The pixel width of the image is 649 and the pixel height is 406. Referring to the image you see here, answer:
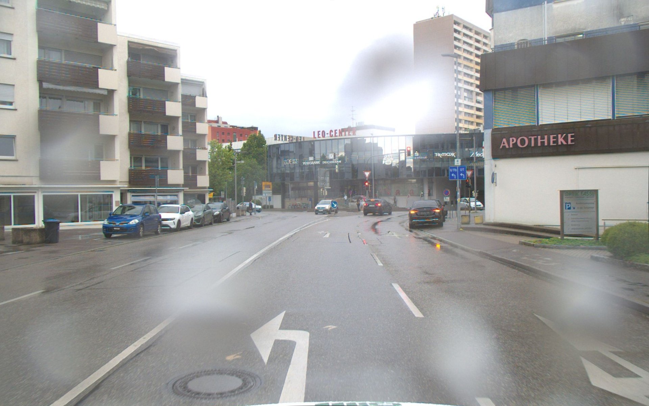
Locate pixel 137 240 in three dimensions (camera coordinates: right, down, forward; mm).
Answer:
(-8478, 1699, 24034)

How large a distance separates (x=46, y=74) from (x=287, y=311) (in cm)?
3062

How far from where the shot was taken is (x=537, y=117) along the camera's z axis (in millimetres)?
29179

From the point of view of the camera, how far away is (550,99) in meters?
28.8

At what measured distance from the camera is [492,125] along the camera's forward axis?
30.3 meters

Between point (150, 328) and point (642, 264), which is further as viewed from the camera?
point (642, 264)

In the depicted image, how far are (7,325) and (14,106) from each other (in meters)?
28.7

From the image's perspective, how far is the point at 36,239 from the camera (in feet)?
73.2

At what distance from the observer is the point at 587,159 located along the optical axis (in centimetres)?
2795

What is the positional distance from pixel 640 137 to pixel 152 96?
123ft

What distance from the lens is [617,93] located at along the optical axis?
27.2 m

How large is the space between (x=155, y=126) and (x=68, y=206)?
36.7 feet

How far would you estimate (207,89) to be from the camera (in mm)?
60987

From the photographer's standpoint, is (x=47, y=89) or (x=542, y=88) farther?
(x=47, y=89)

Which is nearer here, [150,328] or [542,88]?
[150,328]

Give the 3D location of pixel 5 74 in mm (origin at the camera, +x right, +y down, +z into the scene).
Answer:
(-18323, -6759, 30843)

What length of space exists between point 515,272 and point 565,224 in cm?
591

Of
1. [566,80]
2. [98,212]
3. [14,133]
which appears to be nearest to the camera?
[566,80]

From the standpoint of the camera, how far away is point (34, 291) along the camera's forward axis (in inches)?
391

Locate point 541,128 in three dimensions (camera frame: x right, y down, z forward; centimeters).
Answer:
(1119, -356, 2882)

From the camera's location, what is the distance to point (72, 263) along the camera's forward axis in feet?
47.9

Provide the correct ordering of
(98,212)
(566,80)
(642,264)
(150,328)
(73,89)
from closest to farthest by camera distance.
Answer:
(150,328) → (642,264) → (566,80) → (73,89) → (98,212)

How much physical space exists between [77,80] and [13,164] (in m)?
6.15
